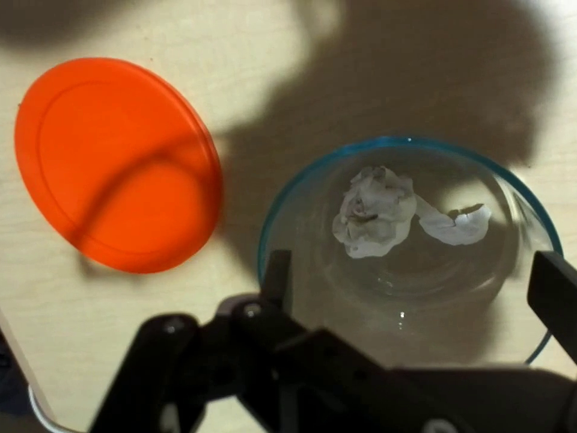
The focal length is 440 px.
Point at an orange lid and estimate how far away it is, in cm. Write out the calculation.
Pixel: (119, 160)
Edge pixels: (50, 69), (188, 257)
Apparent span = √((188 - 50)² + (257 - 69)²) = 233 px
Real span ≈ 15.3 cm
Distance from the camera = focal length · real span / apparent span = 440 · 15.3 / 233 = 28.9 cm
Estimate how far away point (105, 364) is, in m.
0.398
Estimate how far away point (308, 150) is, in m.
0.280
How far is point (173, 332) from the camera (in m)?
0.104
